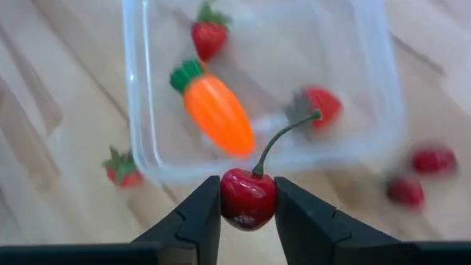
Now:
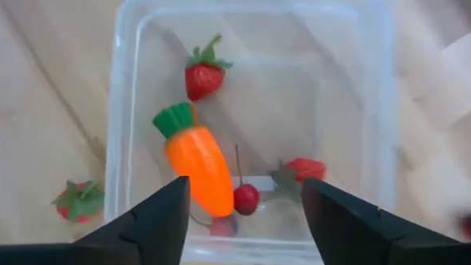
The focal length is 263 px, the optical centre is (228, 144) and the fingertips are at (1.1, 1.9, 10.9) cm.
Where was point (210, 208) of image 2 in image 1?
[231, 146]
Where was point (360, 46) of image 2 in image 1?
out of view
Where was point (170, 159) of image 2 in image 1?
[190, 112]
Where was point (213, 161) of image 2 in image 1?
[226, 102]
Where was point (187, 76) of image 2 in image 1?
[193, 38]
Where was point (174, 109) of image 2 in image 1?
[184, 65]
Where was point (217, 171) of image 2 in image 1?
[231, 110]
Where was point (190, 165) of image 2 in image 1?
[206, 110]
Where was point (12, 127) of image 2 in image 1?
[73, 123]
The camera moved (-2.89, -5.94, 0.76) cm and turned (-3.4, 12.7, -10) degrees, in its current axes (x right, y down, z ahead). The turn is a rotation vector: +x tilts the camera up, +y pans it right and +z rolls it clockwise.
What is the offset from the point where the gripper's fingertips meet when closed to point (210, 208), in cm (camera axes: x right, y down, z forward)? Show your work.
Same point in image 1: (231, 146)
Lens distortion: small
Corrected for the turn = (231, 146) rotated by (3.4, -12.7, 10) degrees = (173, 126)
Disparity in y = 126 - 208 = -82 px
Pixels from centre = 126 - 144 = -18 px
Depth = (focal length × move down - pixels from centre × move ahead) / disparity = (263 × (-5.94) - (-18) × 0.76) / (-82) = (-1562.22 - (-13.68)) / (-82) = -1548.54 / (-82) = 18.9 cm
Right of the camera = (x - centre x) × depth / focal length = (210 - 228) × 18.9 / 263 = -1.3 cm
Down from the camera = (y - centre y) × depth / focal length = (208 - 144) × 18.9 / 263 = 4.6 cm
Offset = (right, down, depth) - fingertips = (-1.3, 4.6, 18.9) - (1.1, 1.9, 10.9) = (-2.4, 2.7, 8.0) cm
Is that point where the fingertips would close? no
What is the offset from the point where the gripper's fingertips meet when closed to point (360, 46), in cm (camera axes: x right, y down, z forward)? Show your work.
Same point in image 1: out of view, so can't triangulate
Estimated depth ≈ 22.5 cm
Right of the camera ≈ 11.5 cm
Down from the camera ≈ -8.5 cm
Offset = (right, down, depth) - fingertips = (11.5, -8.5, 22.5) - (1.1, 1.9, 10.9) = (10.4, -10.4, 11.6) cm
Is that point where the fingertips would close? no
